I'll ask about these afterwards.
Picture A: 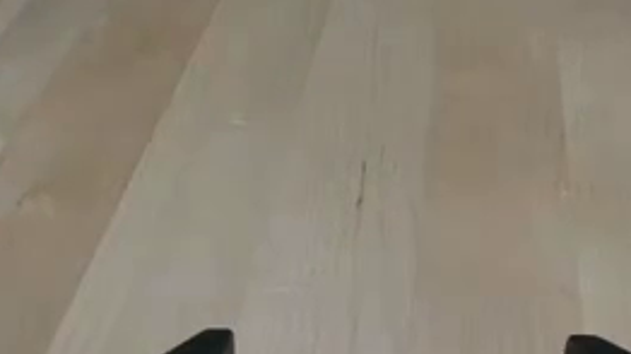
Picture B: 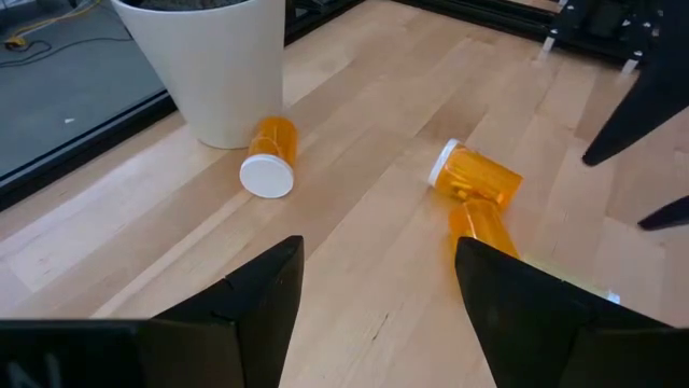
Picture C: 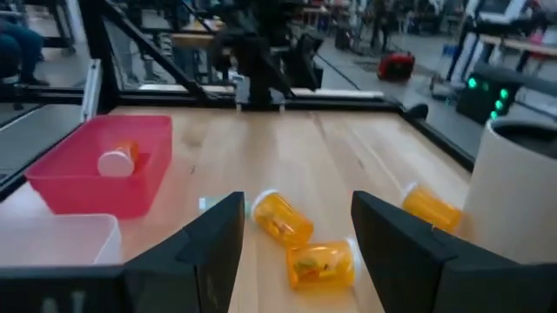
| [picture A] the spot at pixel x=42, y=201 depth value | 9.8 in |
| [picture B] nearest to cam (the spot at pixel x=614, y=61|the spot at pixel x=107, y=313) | The spot at pixel x=107, y=313 |
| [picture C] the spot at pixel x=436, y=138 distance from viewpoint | 24.0 in |
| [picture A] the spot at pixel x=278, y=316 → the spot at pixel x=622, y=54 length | 7.2 in |
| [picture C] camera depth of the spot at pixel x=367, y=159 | 20.7 in |
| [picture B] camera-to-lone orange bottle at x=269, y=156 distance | 11.2 in |
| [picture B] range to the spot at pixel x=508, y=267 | 3.2 in |
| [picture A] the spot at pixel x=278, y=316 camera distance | 8.4 in |
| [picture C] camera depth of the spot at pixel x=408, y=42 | 192.5 in |
